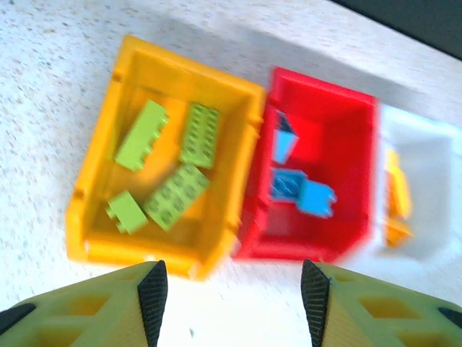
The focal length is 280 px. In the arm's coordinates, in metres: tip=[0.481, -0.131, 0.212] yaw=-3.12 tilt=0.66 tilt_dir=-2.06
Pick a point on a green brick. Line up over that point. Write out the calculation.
Green brick: at (146, 128)
Spot straight below the gripper: (167, 226)
Offset right in the image ≈ -0.022 m
Offset up in the image ≈ 0.088 m
Image right, in the arm's axes = (cos(yaw), sin(yaw)) = (cos(-3.12), sin(-3.12)) = (-1.000, -0.022)
Image up, in the arm's axes = (-sin(yaw), cos(yaw)) = (0.022, -1.000)
Move = offset right × image right + offset up × image up = -0.022 × (-1.000, -0.022) + 0.088 × (0.022, -1.000) = (0.024, -0.088) m
New position = tip + move = (0.481, -0.131) + (0.024, -0.088) = (0.505, -0.219) m
Distance to move = √(0.024² + (-0.088)²) = 0.091 m
Lined up already (within 0.02 m)? 0.091 ≥ 0.02, so no
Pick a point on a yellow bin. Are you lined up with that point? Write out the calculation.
Yellow bin: at (148, 71)
Spot straight below the gripper: (167, 226)
Offset right in the image ≈ -0.023 m
Offset up in the image ≈ 0.134 m
Image right, in the arm's axes = (cos(yaw), sin(yaw)) = (cos(-3.12), sin(-3.12)) = (-1.000, -0.022)
Image up, in the arm's axes = (-sin(yaw), cos(yaw)) = (0.022, -1.000)
Move = offset right × image right + offset up × image up = -0.023 × (-1.000, -0.022) + 0.134 × (0.022, -1.000) = (0.026, -0.133) m
New position = tip + move = (0.481, -0.131) + (0.026, -0.133) = (0.507, -0.264) m
Distance to move = √(0.026² + (-0.133)²) = 0.136 m
Lined up (within 0.02 m)? 0.136 ≥ 0.02, so no
